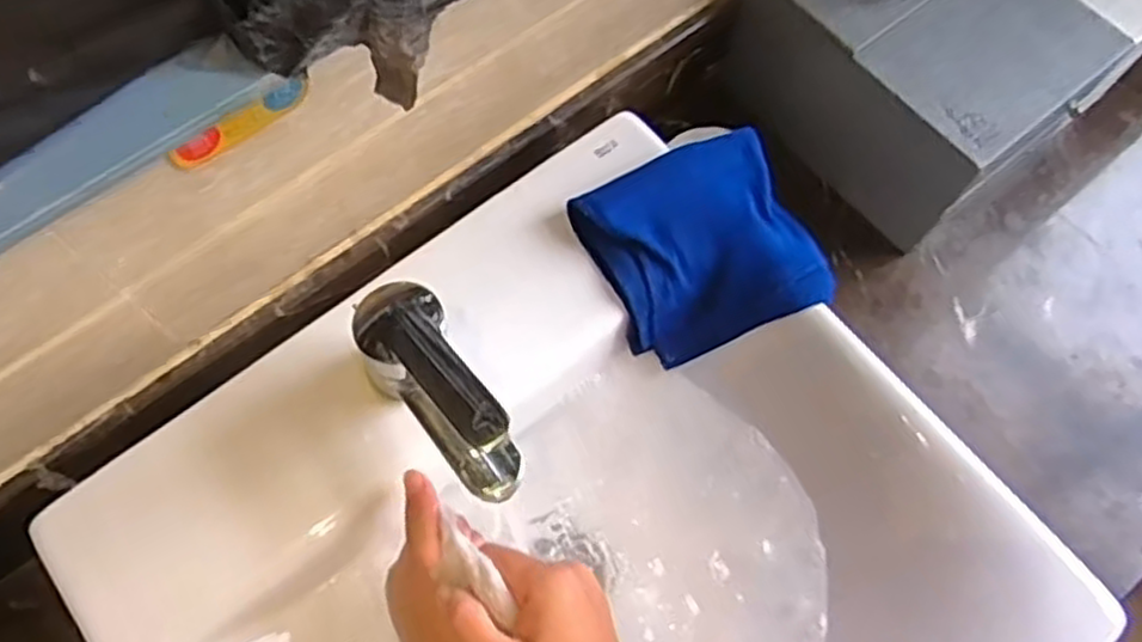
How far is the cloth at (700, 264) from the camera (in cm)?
56.9
